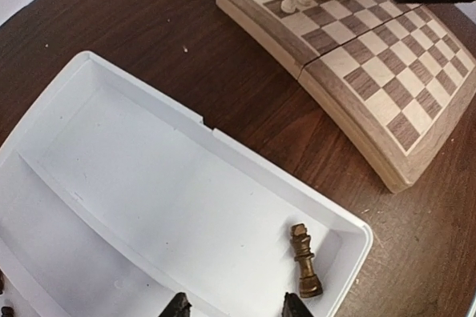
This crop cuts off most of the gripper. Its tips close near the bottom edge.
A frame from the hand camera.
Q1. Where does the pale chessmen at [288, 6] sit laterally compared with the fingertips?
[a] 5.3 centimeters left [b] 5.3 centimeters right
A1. [b] 5.3 centimeters right

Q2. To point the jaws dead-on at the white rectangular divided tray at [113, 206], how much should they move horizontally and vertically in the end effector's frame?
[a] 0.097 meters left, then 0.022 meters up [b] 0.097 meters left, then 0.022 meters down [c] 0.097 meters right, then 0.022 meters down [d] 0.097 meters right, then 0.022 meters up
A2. [b] 0.097 meters left, then 0.022 meters down

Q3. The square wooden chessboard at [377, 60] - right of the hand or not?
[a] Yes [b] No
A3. [a] Yes

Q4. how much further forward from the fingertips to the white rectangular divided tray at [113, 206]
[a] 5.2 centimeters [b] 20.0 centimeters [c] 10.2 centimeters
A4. [c] 10.2 centimeters

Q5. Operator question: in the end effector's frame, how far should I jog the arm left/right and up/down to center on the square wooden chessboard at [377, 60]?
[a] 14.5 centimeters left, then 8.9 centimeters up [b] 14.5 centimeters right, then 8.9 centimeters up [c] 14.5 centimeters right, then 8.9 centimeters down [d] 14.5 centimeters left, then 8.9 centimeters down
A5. [b] 14.5 centimeters right, then 8.9 centimeters up

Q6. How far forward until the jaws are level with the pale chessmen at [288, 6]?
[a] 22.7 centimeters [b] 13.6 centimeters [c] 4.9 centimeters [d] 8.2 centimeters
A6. [a] 22.7 centimeters

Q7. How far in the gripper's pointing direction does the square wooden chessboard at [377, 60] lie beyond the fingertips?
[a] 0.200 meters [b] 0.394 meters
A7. [a] 0.200 meters

